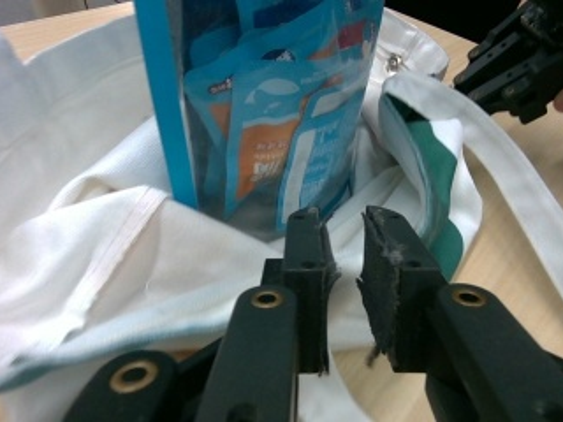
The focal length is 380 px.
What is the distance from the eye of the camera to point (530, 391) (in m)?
0.046

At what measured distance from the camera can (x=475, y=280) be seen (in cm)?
22.1

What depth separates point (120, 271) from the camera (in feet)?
0.604

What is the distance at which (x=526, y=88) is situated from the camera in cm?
22.6

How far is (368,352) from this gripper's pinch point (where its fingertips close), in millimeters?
102

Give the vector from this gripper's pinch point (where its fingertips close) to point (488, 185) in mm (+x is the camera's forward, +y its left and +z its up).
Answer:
(168, -140, 27)

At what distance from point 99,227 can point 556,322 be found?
9.85 inches

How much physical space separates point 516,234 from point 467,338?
234 millimetres

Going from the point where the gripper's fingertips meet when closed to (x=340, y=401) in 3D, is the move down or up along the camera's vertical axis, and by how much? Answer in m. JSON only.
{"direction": "down", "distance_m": 0.078}

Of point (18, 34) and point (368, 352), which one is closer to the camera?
point (368, 352)

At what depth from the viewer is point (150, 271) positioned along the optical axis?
18.9cm

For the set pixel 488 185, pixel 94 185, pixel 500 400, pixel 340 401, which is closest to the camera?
pixel 500 400

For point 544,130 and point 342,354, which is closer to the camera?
point 342,354

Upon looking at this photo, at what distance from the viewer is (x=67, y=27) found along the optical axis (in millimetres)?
403

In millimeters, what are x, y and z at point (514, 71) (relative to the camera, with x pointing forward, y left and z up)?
(235, -152, 91)

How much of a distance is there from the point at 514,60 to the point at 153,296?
10.61 inches

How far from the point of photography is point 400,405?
0.564ft

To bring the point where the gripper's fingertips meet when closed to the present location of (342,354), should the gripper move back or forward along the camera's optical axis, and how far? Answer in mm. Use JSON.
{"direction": "forward", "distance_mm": 75}

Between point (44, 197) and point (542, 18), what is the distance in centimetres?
31.9

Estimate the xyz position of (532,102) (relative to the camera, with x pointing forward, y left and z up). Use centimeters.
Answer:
(23.4, -16.3, 7.1)

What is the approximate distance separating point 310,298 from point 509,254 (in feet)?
0.708

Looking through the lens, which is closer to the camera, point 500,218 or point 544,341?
point 544,341

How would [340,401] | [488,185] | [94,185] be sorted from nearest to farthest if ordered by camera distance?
[340,401]
[94,185]
[488,185]

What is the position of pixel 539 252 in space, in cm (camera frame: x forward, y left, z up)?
(22.5, -16.1, -2.6)

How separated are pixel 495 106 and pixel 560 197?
10.0cm

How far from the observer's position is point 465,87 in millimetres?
271

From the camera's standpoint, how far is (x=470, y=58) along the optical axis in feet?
0.903
